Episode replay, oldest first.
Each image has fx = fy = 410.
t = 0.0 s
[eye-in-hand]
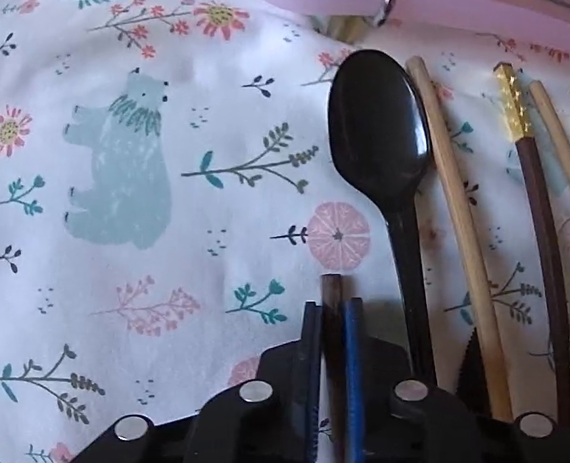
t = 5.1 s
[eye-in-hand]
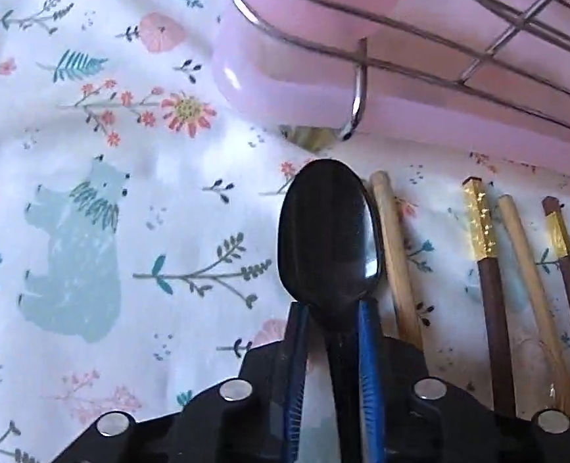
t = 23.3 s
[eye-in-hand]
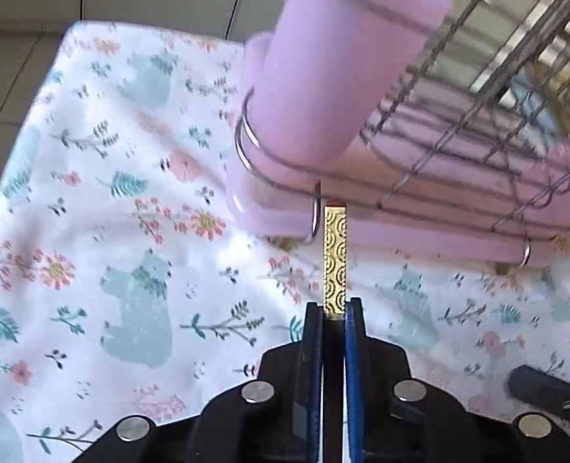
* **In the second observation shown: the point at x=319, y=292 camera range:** 13 cm
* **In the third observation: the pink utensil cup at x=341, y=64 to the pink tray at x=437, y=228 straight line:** 14 cm
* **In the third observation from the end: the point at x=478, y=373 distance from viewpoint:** 13 cm
